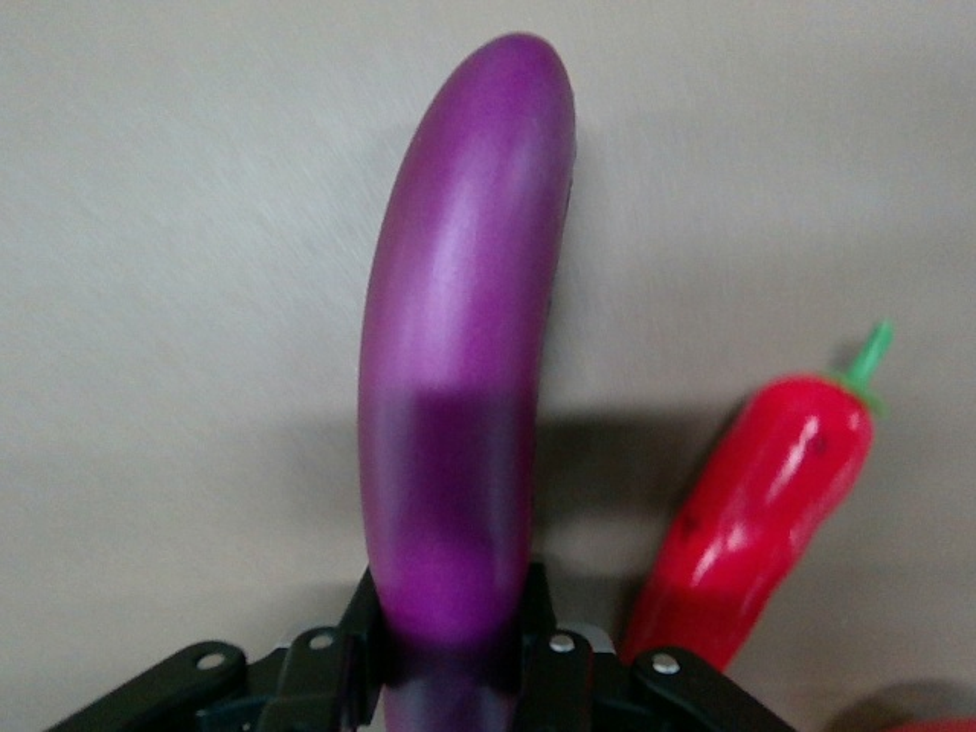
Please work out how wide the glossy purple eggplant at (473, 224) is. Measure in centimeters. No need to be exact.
Around 3 cm across.

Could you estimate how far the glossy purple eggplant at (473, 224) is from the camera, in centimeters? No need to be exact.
Looks like 10 cm.

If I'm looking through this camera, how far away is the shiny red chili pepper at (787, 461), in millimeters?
Somewhere near 142 mm.

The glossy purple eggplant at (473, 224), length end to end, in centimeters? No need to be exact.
I make the glossy purple eggplant at (473, 224) about 12 cm.

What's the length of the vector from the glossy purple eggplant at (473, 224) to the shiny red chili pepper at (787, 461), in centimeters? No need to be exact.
Approximately 10 cm.

